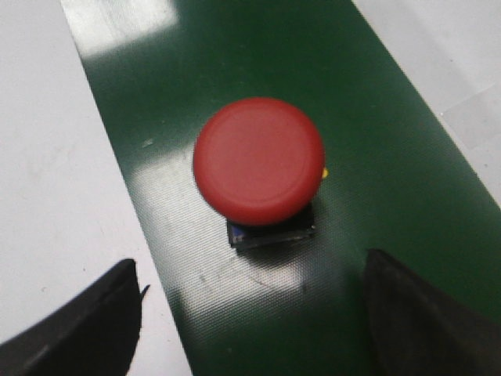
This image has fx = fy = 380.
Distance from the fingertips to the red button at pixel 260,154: 4.7 cm.
